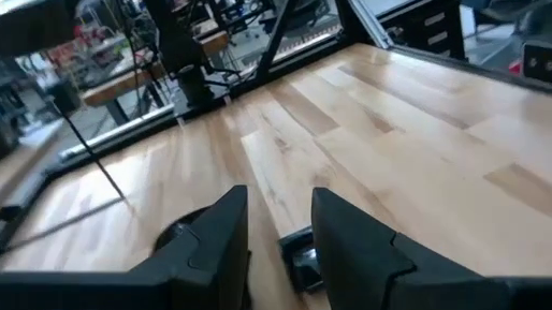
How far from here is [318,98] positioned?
2.062 feet

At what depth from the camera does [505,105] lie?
1.307ft

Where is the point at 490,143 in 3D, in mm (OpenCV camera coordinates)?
(204, -12, 344)

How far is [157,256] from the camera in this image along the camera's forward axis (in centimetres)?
6.2

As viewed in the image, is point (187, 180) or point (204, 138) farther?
point (204, 138)

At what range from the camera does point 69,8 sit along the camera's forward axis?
1.066ft

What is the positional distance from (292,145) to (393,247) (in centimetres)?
43.9

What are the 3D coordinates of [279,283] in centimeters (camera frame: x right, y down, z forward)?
(0.3, 10.8, 29.6)

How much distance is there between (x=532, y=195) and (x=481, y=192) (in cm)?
3.3

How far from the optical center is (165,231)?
391 mm

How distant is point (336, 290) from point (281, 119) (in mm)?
527

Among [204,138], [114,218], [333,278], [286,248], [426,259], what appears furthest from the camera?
[204,138]

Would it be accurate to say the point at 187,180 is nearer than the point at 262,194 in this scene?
No

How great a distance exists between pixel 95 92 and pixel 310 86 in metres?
1.812

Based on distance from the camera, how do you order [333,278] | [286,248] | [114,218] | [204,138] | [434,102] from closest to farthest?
[333,278] → [286,248] → [434,102] → [114,218] → [204,138]

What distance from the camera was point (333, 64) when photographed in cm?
76.1

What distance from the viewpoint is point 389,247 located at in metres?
0.070

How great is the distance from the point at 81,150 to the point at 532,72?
0.892 m

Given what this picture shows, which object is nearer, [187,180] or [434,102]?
[434,102]

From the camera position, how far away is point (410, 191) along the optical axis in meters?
0.330

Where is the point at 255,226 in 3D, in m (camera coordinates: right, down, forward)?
(-0.023, 0.077, 0.374)

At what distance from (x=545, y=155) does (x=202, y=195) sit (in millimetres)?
378

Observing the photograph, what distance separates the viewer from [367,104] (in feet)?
1.755
